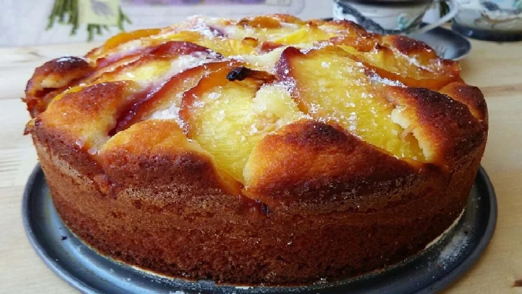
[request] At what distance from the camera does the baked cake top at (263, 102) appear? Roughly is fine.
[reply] Around 40 centimeters.
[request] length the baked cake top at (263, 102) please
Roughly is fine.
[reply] Around 24 centimeters.
